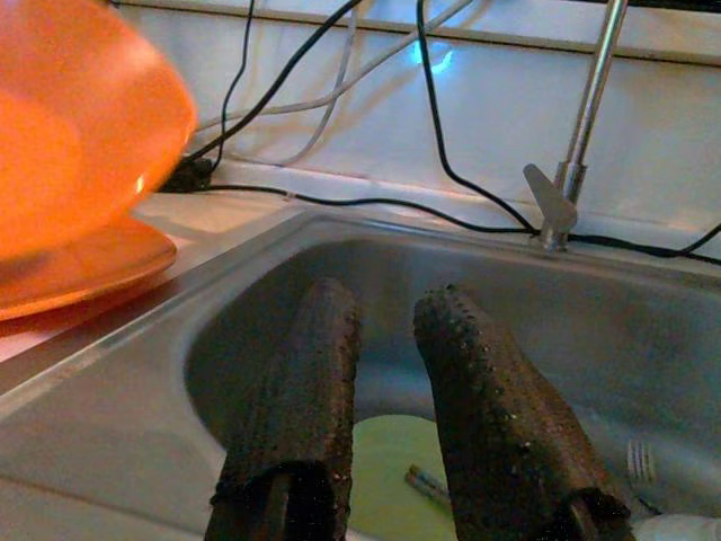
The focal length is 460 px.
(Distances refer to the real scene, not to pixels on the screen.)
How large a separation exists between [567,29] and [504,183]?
0.524ft

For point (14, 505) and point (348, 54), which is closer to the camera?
point (14, 505)

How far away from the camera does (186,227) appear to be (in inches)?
15.40

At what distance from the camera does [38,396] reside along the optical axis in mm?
153

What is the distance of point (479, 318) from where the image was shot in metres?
0.081

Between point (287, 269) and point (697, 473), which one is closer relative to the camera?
point (287, 269)

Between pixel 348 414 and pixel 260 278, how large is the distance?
0.253m

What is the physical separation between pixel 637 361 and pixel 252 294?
14.68 inches

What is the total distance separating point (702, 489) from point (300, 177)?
1.654ft

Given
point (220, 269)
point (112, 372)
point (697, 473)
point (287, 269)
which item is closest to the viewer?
point (112, 372)

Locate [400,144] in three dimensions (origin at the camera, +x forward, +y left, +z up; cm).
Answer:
(51.9, -4.6, 14.1)

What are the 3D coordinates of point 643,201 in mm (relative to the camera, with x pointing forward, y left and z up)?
(495, -314, 73)

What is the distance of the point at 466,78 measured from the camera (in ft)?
1.581

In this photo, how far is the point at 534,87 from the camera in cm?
47.1

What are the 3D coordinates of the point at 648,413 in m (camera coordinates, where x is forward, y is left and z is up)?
(0.436, -0.281, -0.142)

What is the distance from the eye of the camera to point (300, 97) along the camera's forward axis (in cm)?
51.6

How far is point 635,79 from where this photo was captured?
1.499ft

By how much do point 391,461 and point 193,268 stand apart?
22.5 cm

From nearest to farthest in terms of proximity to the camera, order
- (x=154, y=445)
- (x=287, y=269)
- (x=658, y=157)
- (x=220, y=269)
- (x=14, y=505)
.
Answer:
(x=14, y=505) < (x=154, y=445) < (x=220, y=269) < (x=287, y=269) < (x=658, y=157)

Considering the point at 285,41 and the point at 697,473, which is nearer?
the point at 697,473

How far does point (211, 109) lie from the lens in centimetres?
53.8

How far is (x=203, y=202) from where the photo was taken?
477 millimetres

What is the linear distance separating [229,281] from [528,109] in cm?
37.2
